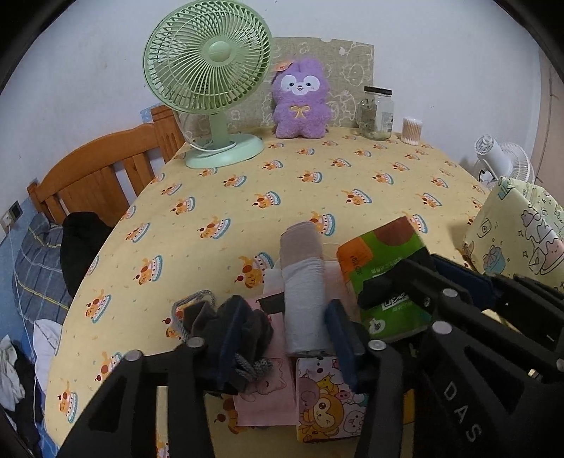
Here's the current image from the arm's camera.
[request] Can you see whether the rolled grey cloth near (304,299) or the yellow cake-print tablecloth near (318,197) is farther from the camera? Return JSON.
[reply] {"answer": "yellow cake-print tablecloth"}
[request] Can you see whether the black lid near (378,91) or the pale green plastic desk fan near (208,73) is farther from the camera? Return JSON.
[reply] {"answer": "black lid"}
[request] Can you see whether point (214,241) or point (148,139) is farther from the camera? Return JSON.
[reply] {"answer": "point (148,139)"}
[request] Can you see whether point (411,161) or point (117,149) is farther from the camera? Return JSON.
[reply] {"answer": "point (117,149)"}
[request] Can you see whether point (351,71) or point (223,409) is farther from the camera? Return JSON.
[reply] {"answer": "point (351,71)"}
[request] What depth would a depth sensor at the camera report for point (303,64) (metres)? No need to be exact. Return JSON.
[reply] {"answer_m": 0.40}
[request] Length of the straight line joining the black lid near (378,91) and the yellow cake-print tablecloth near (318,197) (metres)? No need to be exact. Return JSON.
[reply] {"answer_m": 0.37}
